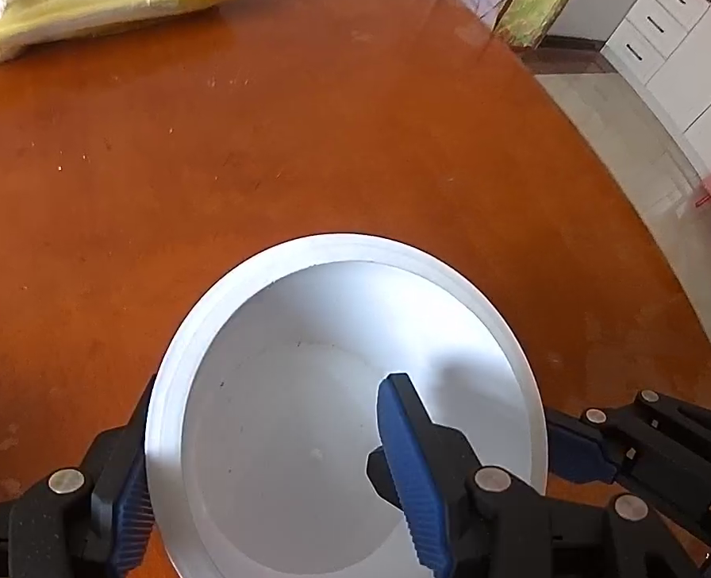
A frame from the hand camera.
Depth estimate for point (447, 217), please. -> 28.3 cm, roughly.
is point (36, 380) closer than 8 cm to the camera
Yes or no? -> no
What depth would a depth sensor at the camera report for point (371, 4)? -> Looks like 38.3 cm.
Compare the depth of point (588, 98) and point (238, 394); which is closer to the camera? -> Point (238, 394) sits closer.
